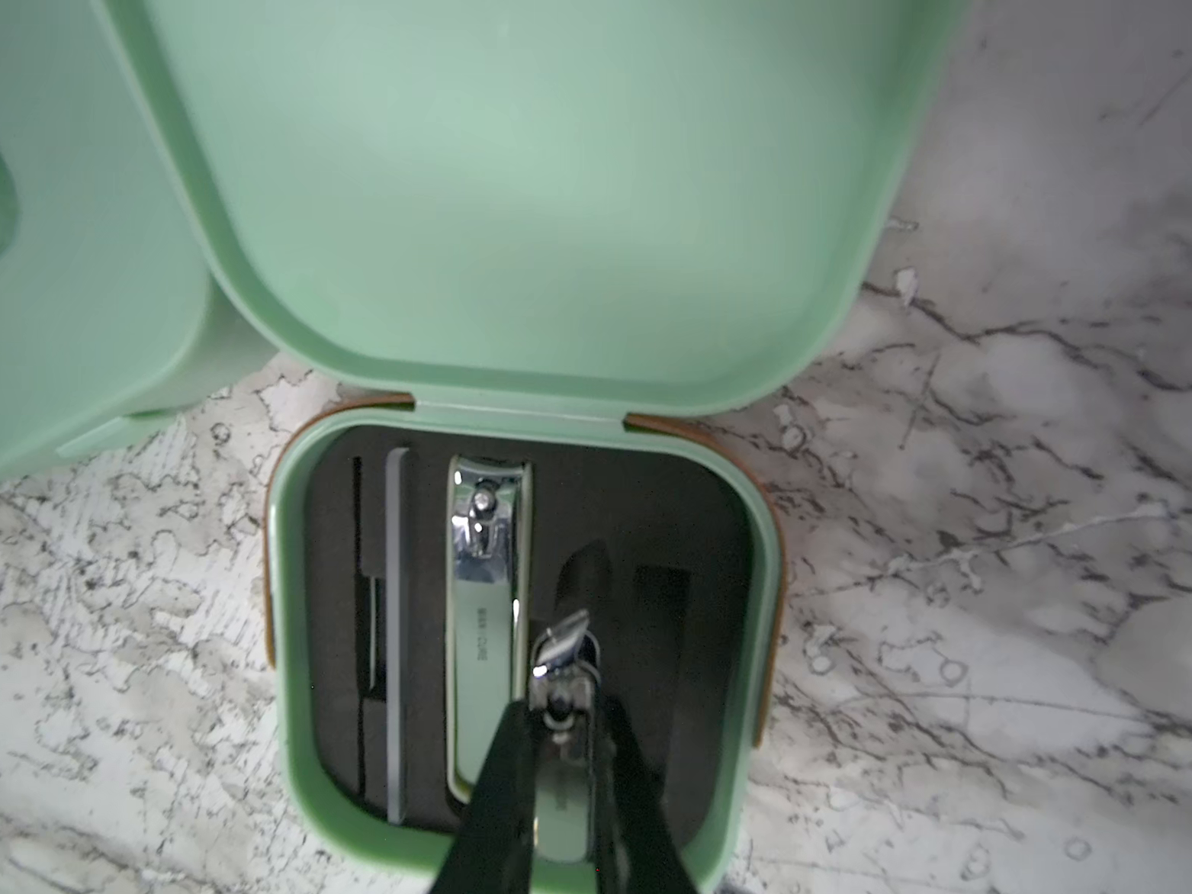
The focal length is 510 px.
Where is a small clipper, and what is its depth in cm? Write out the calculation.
Position in the image: (488, 500)
Edge pixels: (446, 628), (525, 630)
Apparent size = √((525 − 446)² + (630 − 628)²) = 79 px
Real size ≈ 1.8 cm
Distance = focal length × real size / apparent size = 510 × 1.8 / 79 = 11.6 cm
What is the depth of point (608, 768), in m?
0.075
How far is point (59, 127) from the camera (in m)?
0.092
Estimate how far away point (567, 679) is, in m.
0.093
